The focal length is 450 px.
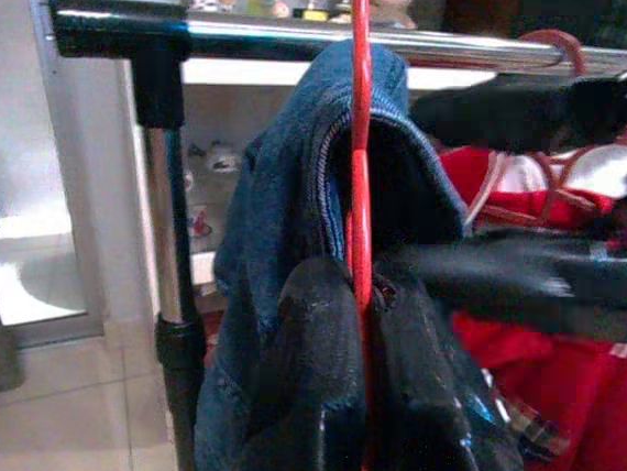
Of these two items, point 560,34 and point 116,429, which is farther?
point 116,429

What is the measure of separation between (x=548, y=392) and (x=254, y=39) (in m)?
0.413

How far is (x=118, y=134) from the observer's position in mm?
1016

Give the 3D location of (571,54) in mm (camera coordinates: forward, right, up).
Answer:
(314, 185, 130)

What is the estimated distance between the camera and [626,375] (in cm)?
39.7

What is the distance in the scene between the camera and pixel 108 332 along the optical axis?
115.4cm

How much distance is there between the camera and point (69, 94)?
0.971 meters

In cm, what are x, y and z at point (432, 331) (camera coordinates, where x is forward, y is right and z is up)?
(6.6, 1.8, -1.5)

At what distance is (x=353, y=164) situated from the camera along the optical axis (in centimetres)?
8.8

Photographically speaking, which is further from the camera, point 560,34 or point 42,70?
point 42,70

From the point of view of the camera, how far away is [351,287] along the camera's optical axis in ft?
0.254

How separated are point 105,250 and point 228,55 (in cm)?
100.8

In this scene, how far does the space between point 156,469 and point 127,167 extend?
678 mm

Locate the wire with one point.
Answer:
(359, 145)

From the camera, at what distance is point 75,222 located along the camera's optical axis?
108.2cm

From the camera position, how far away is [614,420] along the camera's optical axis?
0.412 metres

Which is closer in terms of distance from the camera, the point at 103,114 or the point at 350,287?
the point at 350,287

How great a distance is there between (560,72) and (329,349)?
349 mm
